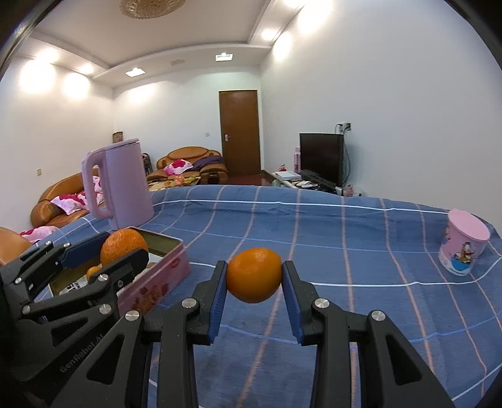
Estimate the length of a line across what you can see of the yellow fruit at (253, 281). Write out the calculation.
Actual size ≈ 3.4 cm
Edge pixels: (253, 248), (253, 303)
Apparent size = 303 - 248 = 55 px
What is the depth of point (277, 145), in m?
3.297
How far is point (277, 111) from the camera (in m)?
2.996
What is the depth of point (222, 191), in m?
0.436
